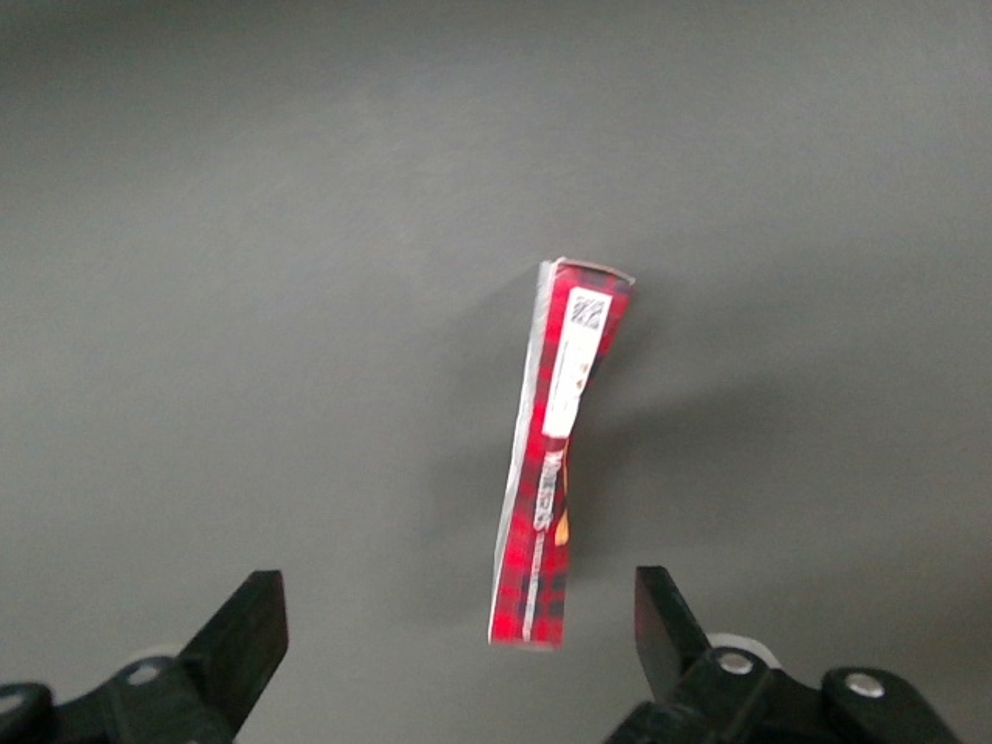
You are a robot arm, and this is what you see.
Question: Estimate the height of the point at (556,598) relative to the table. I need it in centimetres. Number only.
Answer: 10.9

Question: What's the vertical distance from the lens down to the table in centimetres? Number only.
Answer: 40.0

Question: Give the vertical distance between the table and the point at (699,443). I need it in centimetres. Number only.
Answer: 0.0

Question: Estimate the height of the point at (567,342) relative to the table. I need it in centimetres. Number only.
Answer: 10.9

